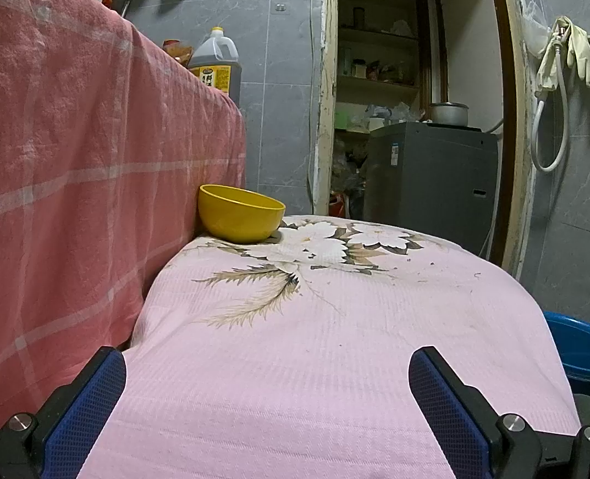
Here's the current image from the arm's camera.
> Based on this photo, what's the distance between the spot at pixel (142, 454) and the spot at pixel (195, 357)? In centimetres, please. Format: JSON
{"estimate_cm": 8.4}
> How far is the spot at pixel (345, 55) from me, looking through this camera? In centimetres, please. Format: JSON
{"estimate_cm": 203.0}
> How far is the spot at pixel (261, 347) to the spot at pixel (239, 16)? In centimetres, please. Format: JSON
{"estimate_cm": 96.5}
